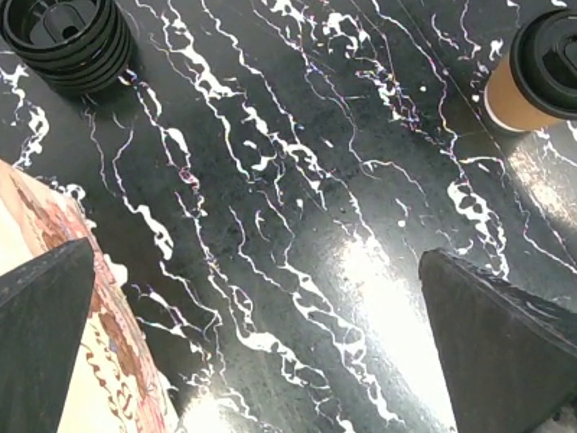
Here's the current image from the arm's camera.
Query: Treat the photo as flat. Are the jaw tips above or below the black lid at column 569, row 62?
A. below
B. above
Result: A
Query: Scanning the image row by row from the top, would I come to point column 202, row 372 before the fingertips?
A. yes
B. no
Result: B
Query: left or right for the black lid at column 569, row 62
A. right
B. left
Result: A
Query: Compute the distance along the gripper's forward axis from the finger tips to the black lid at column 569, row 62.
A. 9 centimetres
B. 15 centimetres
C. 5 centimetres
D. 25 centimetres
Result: D
